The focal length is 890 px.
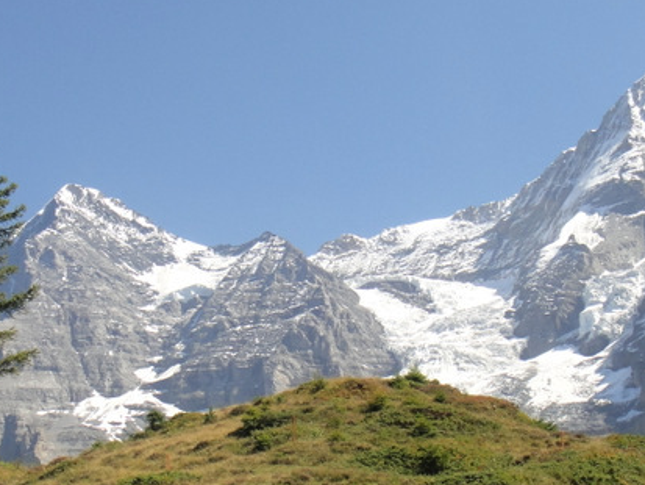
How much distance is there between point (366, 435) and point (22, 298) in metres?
19.9

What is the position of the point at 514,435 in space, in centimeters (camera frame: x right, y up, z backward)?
(918, -922, -4147)

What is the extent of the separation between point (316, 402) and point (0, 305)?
83.4 feet

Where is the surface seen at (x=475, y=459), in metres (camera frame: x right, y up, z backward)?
(6.29, -8.89, -35.63)

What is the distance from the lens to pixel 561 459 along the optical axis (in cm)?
3530

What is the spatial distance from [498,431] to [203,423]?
1816 centimetres

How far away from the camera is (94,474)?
40.4 m

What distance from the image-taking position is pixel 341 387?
50.7m

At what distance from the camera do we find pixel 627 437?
44564 mm

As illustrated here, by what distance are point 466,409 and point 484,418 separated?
179 cm

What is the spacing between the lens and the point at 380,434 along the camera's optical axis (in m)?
40.8

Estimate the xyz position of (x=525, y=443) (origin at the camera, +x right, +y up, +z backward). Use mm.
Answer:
(9316, -9207, -39769)

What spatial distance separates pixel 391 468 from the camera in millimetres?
35265

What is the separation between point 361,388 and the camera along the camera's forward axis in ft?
165

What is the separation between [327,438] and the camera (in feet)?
131

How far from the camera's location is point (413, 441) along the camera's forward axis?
38633mm
